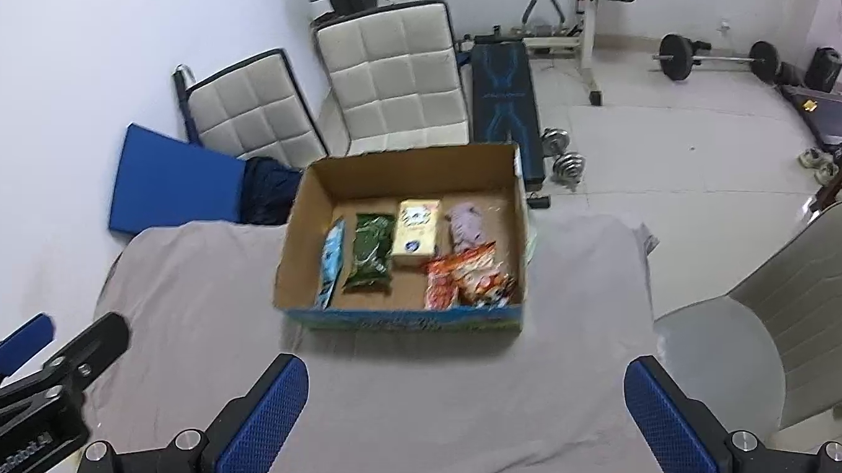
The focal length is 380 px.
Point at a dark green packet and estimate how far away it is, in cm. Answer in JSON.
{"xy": [376, 228], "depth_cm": 55.9}
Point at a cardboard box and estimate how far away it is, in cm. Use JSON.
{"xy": [479, 173], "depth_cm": 58.1}
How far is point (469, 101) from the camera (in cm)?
158.3
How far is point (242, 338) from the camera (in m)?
0.54
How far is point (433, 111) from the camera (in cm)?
110.9
